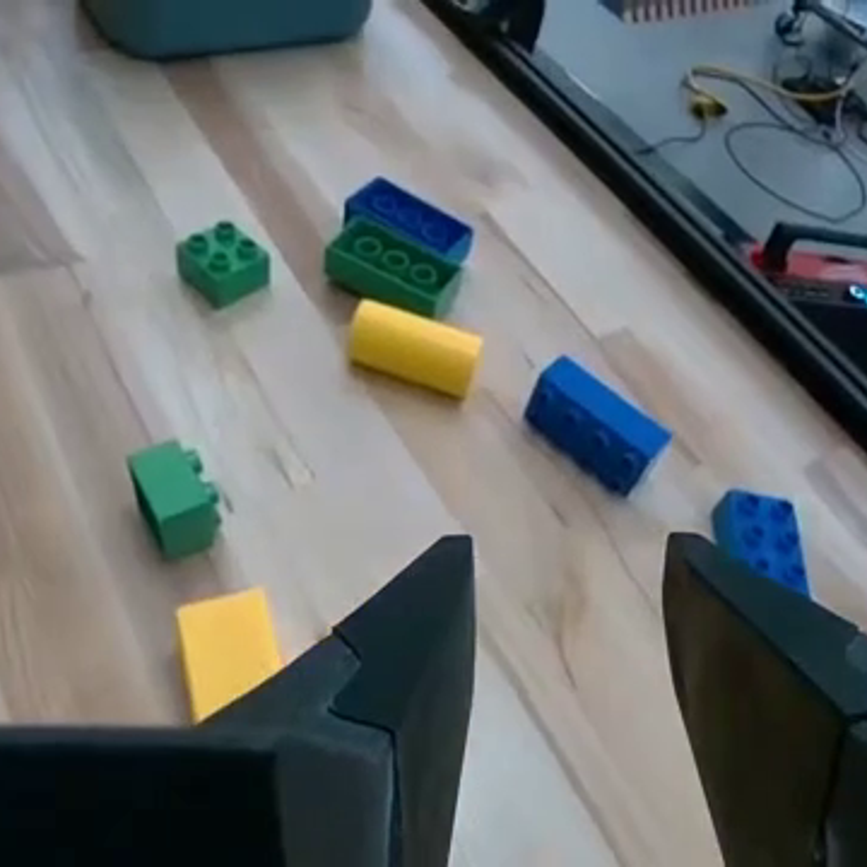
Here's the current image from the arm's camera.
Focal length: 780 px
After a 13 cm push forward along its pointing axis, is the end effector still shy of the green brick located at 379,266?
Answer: Yes
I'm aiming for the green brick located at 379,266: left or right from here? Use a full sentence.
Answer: From the hand's current position, the green brick located at 379,266 is to the left.
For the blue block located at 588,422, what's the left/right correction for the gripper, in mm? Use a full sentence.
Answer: The lateral shift required before the jaws line up with the blue block located at 588,422 is 34 mm right.
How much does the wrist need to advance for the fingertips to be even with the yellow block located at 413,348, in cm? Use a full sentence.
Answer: The approach-axis offset between the TCP and the yellow block located at 413,348 is 26.0 cm.
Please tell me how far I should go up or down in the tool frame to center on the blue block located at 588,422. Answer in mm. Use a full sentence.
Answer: The up/down offset of the blue block located at 588,422 from the tool axis, in the gripper's own frame, is 62 mm down.
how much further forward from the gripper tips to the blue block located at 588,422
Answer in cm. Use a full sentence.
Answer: For the fingertips to be even with the blue block located at 588,422, the arm must advance 23.8 cm.
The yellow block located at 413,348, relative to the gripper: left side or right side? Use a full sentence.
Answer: Relative to the end effector, the yellow block located at 413,348 falls on the left.
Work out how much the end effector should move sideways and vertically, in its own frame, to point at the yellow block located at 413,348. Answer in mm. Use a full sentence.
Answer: The alignment correction needed for the yellow block located at 413,348 in the end effector's frame is 46 mm left and 33 mm down.
